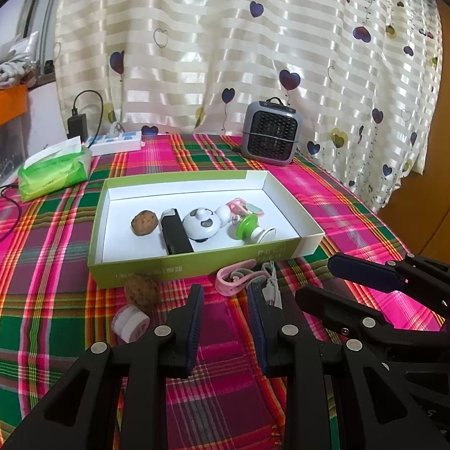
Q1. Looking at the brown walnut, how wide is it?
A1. 3.1cm

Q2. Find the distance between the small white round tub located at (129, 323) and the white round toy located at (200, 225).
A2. 12.7cm

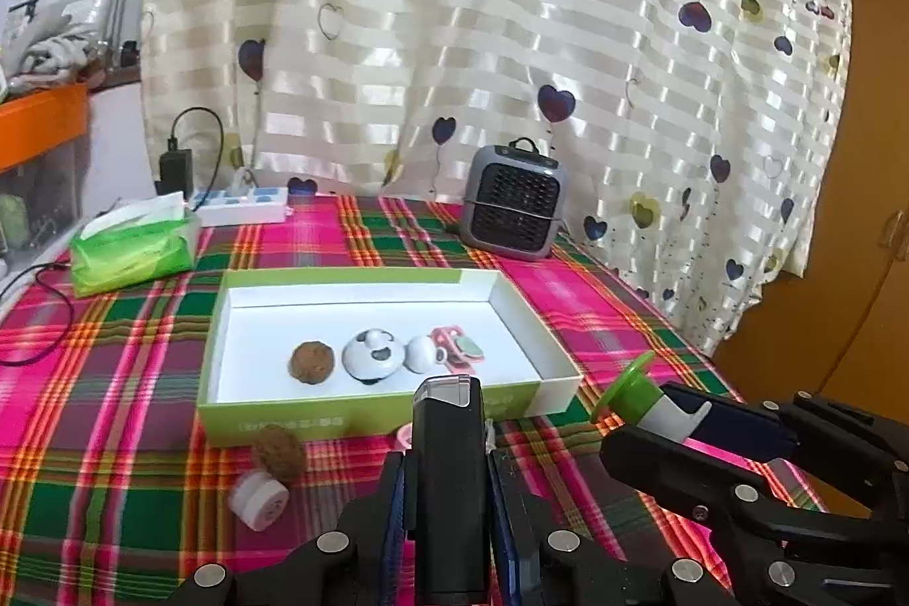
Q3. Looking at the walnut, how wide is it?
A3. 2.8cm

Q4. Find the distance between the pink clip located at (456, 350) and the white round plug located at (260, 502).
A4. 17.1cm

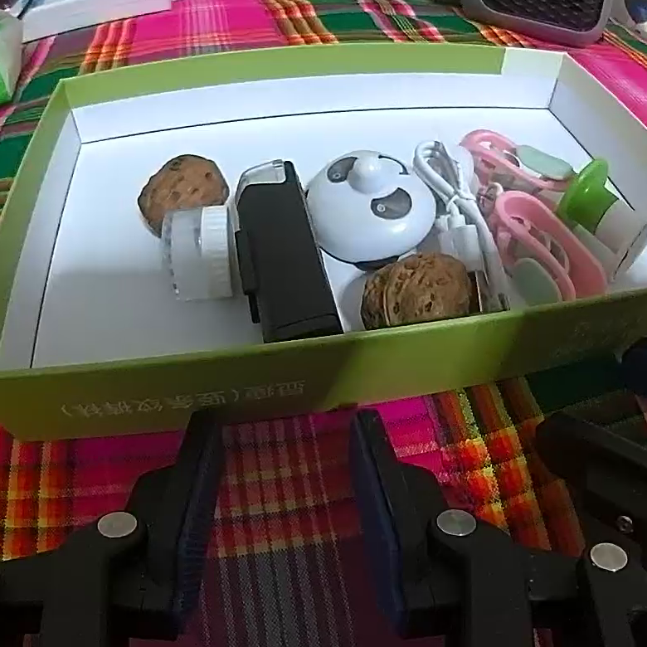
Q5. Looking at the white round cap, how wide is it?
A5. 1.8cm

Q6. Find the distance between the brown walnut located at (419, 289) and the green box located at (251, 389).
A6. 4.7cm

